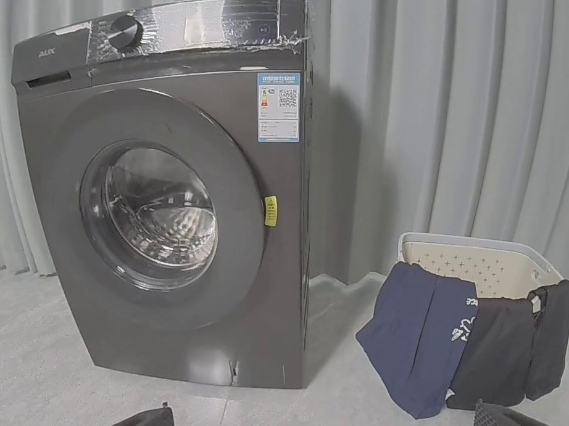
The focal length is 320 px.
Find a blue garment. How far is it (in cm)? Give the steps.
Position in the image: (414, 338)
Opposite edges: (368, 322), (461, 356)
Size in the image = sqrt((461 - 368)^2 + (356 - 322)^2) = 99 px
Physical size: about 20.7 cm
Depth = focal length * physical size / size in the image = 320 * 20.7 / 99 = 66.9 cm
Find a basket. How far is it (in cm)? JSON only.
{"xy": [505, 269], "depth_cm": 81.4}
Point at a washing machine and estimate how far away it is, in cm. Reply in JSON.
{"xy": [163, 118], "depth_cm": 45.5}
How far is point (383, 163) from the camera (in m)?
1.109
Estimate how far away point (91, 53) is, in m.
0.425
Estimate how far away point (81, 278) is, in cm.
60.7
